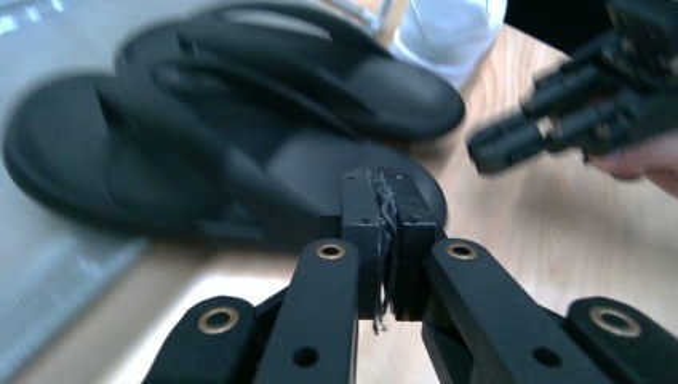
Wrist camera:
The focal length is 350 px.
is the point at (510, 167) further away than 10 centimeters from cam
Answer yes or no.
yes
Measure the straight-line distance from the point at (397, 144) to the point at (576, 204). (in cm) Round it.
about 18 centimeters
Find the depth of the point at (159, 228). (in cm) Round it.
about 19 centimeters
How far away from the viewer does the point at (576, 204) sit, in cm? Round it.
about 32 centimeters
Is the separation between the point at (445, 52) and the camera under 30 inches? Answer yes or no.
yes
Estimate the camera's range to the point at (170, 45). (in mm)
about 269 millimeters
